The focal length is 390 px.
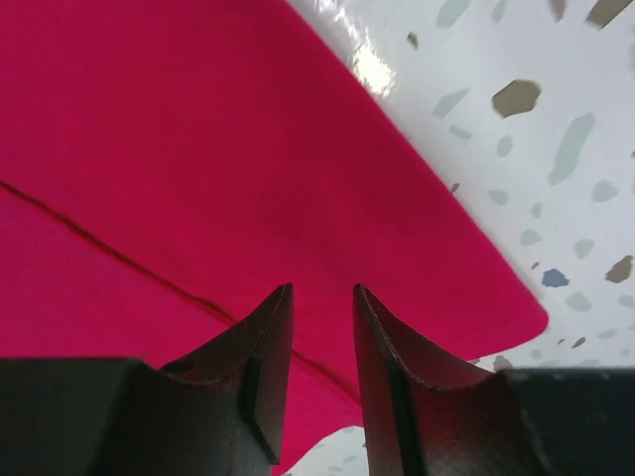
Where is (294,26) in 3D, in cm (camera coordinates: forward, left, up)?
(12.8, 1.0, 7.2)

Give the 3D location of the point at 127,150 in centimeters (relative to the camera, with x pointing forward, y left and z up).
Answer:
(14.5, 7.4, 3.5)

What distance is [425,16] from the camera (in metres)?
0.132

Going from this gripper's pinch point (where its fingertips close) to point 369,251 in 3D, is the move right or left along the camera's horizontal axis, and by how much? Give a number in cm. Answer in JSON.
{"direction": "right", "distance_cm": 2.2}

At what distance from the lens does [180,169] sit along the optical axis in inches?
5.96

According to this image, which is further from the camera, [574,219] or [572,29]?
[574,219]

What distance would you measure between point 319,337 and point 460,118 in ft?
0.434

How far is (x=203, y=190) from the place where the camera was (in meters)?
0.158

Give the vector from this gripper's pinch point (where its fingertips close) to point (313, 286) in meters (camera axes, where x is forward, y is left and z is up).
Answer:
(0.046, 0.005, -0.003)

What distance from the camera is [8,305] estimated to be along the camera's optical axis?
17.9 cm

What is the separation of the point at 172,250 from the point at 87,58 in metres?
0.080

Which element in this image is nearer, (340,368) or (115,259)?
(115,259)

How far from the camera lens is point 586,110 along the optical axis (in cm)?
15.8

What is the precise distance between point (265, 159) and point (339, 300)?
0.086 meters

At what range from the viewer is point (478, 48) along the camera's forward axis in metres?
0.140

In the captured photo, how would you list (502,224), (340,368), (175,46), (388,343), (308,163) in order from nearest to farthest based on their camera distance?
(388,343), (175,46), (308,163), (502,224), (340,368)

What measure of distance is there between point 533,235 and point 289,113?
134mm

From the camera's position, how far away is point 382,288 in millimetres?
201

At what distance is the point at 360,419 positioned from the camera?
0.877ft

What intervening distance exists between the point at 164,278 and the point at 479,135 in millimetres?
153

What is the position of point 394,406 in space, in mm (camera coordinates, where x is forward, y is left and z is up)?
(58, -10, -24)

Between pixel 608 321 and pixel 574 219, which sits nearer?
pixel 574 219

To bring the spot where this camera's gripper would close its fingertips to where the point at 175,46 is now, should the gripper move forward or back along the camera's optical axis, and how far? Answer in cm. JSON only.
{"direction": "back", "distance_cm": 2.3}

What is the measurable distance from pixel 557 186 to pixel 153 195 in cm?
17.8

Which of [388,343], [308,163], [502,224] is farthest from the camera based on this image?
[502,224]

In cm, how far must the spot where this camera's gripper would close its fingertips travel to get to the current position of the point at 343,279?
4.7

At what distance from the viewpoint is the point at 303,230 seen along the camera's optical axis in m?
0.177
